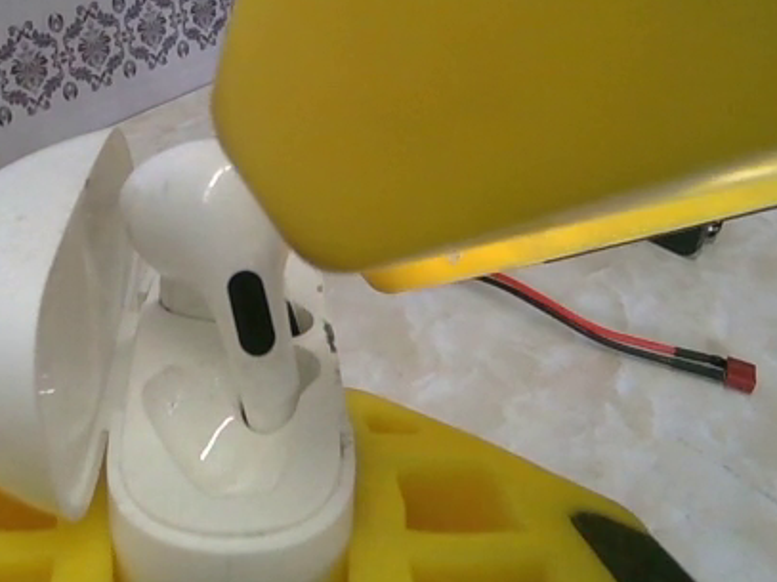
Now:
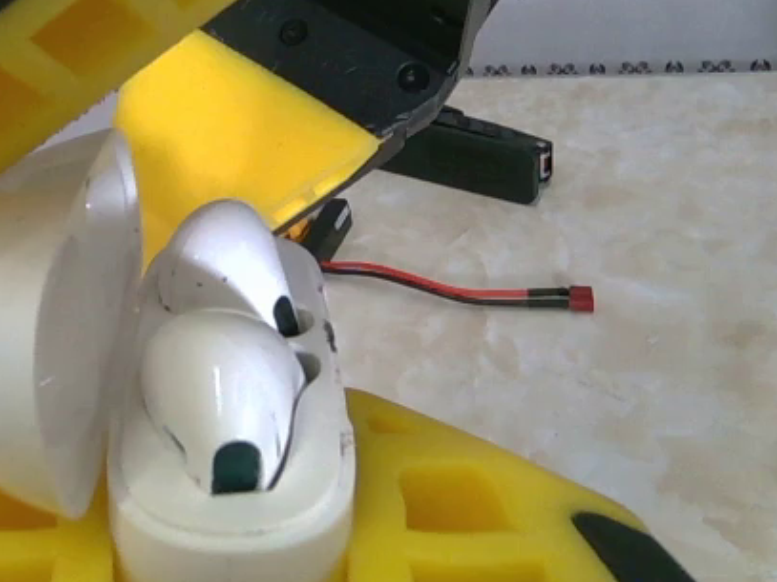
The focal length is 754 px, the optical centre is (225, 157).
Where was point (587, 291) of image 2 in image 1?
[748, 368]
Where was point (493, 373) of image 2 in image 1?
[619, 426]
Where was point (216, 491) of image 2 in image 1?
moved
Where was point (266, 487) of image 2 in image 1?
moved
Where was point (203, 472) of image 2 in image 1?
moved
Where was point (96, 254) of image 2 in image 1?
moved
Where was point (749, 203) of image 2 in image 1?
out of view
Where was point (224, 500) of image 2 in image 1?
moved
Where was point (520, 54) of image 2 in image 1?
hidden
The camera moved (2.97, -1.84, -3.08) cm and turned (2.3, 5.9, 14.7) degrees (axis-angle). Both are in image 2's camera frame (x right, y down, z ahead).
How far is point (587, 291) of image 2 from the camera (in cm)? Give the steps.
Same point in image 1: (748, 368)
Lens distortion: too large to triangulate
Depth by eye ≈ 37.0 cm
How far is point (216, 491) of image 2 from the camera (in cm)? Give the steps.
Same point in image 1: it moved, so can't triangulate
Depth by eye ≈ 5.5 cm
